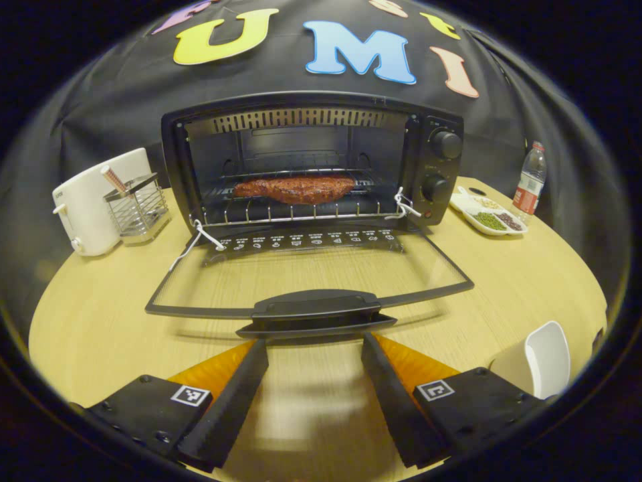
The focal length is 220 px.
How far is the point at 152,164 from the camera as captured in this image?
0.45 metres

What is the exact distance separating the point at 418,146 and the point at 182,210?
302 mm

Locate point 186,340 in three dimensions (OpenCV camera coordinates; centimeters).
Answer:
(-12.0, 10.2, 14.5)

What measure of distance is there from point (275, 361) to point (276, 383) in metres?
0.02

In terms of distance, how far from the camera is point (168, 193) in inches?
18.74

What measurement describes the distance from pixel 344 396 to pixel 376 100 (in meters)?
0.30

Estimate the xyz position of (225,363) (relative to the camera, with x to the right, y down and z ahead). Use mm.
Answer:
(-55, 82, 98)

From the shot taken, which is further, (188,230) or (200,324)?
(188,230)

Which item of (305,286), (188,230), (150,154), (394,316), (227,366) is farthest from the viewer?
(150,154)

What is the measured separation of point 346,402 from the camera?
0.11m

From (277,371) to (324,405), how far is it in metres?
0.05

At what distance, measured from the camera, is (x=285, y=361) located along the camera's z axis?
0.14 m

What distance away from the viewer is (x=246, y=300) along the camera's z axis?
0.19 meters

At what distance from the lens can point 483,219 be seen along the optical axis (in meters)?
0.32

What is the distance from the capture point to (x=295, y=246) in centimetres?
26.1

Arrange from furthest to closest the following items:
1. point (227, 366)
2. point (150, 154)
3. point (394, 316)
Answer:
point (150, 154) > point (394, 316) > point (227, 366)

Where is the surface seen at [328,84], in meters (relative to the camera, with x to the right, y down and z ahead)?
(0.030, -0.510, 0.458)

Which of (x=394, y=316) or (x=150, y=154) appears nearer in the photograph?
(x=394, y=316)

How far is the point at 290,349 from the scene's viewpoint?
0.487 feet

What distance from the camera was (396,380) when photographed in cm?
7.9

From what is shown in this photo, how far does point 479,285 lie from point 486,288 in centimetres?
1.1

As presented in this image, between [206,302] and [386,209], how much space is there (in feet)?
0.82

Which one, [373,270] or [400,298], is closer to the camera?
[400,298]
